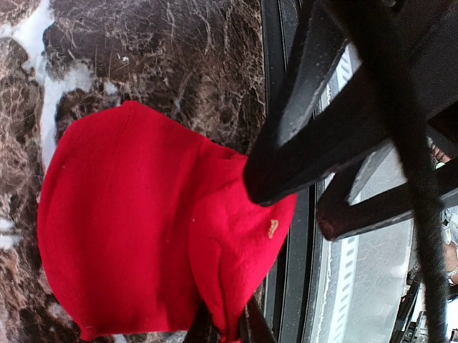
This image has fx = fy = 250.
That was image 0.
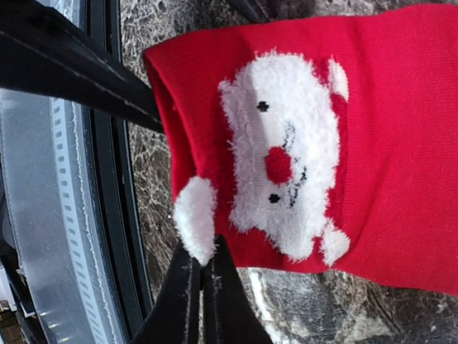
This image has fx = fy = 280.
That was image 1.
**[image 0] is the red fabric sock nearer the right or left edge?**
Left.

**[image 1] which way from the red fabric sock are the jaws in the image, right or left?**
Left.

